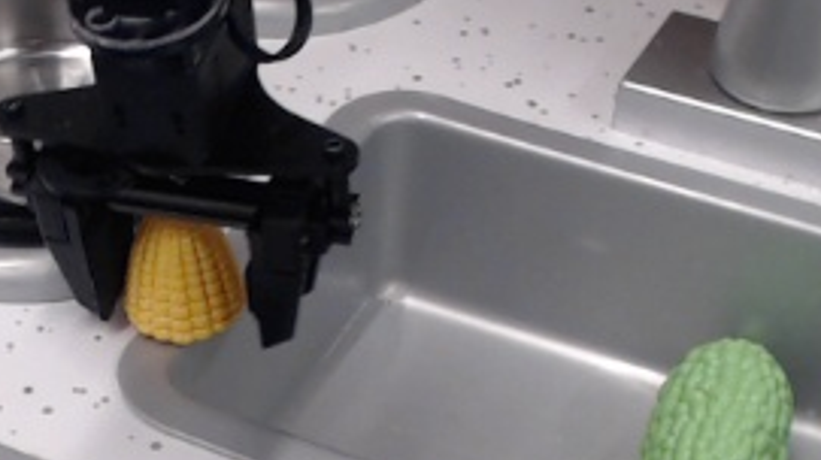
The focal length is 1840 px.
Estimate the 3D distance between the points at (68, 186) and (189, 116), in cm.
5.4
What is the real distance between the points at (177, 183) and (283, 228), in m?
0.04
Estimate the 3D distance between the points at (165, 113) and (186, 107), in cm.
0.7
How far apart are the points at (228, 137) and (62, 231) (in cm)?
5.8
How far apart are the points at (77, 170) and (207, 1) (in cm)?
7.7
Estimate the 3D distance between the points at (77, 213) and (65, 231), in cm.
0.8
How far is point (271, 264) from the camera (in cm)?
50.0
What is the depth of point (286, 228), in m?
0.49
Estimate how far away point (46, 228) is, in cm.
51.8
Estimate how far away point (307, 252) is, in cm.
50.0
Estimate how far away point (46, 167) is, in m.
0.51
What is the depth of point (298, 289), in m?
0.51
